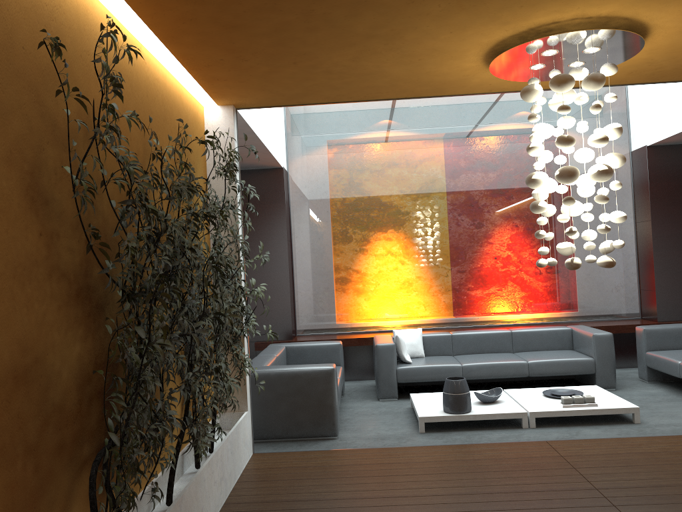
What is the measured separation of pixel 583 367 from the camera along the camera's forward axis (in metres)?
6.75

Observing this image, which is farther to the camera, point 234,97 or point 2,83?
point 234,97

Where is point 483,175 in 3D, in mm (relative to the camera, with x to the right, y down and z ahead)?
(2079, -1178, 8596)

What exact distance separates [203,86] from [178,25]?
1126mm

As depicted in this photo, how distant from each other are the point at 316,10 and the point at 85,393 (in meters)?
2.31

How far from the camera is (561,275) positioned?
854 cm

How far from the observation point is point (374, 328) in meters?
8.61

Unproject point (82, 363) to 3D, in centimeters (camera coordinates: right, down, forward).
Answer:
(-116, 48, 264)

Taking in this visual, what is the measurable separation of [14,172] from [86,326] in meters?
0.81

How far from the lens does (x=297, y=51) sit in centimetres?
389

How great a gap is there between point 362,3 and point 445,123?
5.62 metres

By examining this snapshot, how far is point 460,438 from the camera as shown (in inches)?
206

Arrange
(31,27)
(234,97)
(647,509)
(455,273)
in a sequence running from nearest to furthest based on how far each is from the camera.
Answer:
(31,27)
(647,509)
(234,97)
(455,273)

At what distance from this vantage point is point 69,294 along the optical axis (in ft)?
8.41

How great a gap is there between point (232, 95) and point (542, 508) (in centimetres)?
372

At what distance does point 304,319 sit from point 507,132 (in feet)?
13.2

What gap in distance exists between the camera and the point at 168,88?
4.11m

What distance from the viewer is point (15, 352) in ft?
7.04

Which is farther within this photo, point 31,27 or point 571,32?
point 571,32

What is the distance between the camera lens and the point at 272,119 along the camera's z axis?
7402 mm

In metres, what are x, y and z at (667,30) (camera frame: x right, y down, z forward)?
(2.13, -1.47, 3.86)

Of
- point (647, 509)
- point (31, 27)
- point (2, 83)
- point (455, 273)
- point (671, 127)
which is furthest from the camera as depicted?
point (455, 273)
